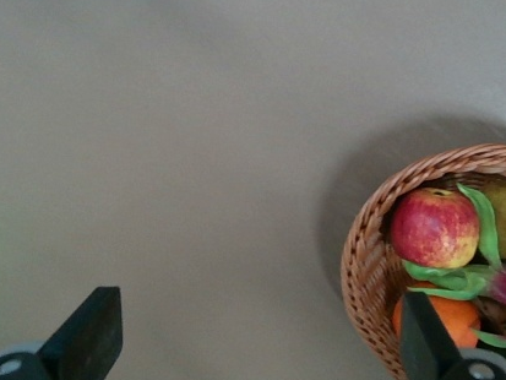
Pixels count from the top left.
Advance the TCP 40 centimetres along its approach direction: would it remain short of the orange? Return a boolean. False
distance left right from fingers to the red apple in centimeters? 13 centimetres to the right
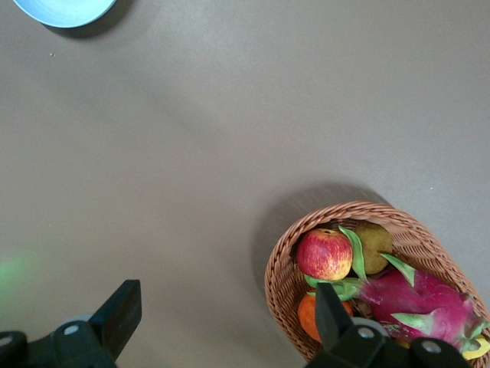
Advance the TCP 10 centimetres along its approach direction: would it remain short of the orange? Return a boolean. True
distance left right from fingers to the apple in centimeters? 11 centimetres to the right
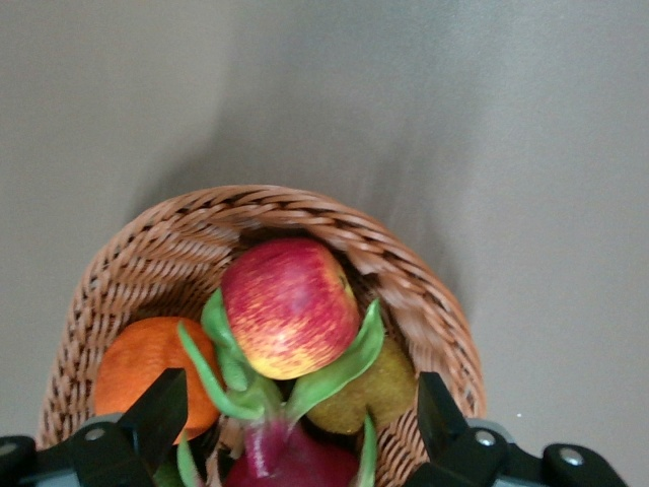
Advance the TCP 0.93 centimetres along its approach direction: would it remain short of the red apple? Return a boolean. True
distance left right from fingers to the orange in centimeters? 9 centimetres to the left
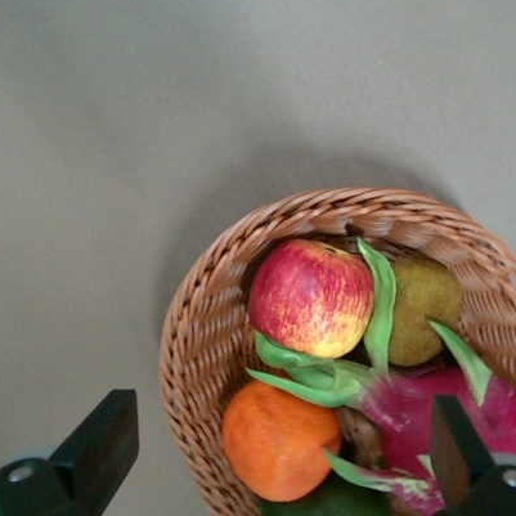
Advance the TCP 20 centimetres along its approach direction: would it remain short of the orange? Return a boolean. False
